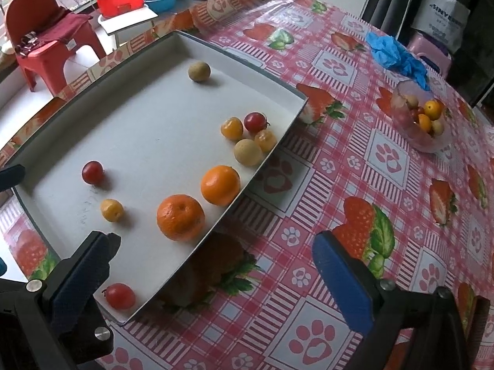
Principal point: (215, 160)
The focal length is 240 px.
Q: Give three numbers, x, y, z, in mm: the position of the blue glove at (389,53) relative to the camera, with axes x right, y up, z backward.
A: (332, 208, -322)
